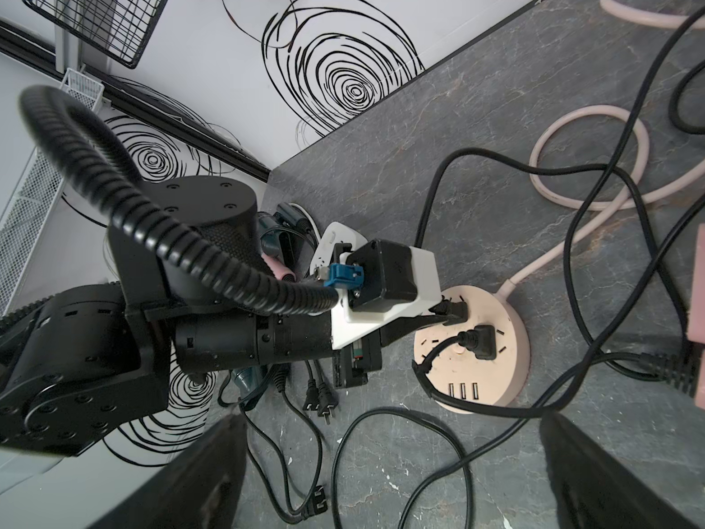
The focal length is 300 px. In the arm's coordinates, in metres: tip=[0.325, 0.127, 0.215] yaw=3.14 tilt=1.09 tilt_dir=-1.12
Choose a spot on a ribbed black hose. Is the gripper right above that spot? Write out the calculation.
Ribbed black hose: pixel (58, 121)
Spot straight below the gripper: (566, 424)
Error right in the image ≈ -0.041 m
Error up in the image ≈ 0.071 m
Image right, in the arm's axes = (cos(yaw), sin(yaw)) = (cos(3.14), sin(3.14)) = (-1.000, 0.002)
Image up, in the arm's axes = (-sin(yaw), cos(yaw)) = (-0.002, -1.000)
Move = error right · image right + error up · image up = -0.041 · (-1.000, 0.002) + 0.071 · (-0.002, -1.000) = (0.041, -0.071) m
Target = tip + move = (0.325, 0.127) + (0.041, -0.071) = (0.366, 0.056) m
Distance to move = √(0.041² + (-0.071)²) = 0.082 m
Lined up (within 0.02 m)? 0.082 ≥ 0.02, so no
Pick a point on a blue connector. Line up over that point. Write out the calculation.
Blue connector: pixel (344, 276)
Spot straight below the gripper: (566, 424)
Error right in the image ≈ -0.041 m
Error up in the image ≈ 0.062 m
Image right, in the arm's axes = (cos(yaw), sin(yaw)) = (cos(3.14), sin(3.14)) = (-1.000, 0.002)
Image up, in the arm's axes = (-sin(yaw), cos(yaw)) = (-0.002, -1.000)
Move = error right · image right + error up · image up = -0.041 · (-1.000, 0.002) + 0.062 · (-0.002, -1.000) = (0.041, -0.062) m
Target = tip + move = (0.325, 0.127) + (0.041, -0.062) = (0.366, 0.065) m
Distance to move = √(0.041² + (-0.062)²) = 0.074 m
Lined up before moving (within 0.02 m)? 0.074 ≥ 0.02, so no
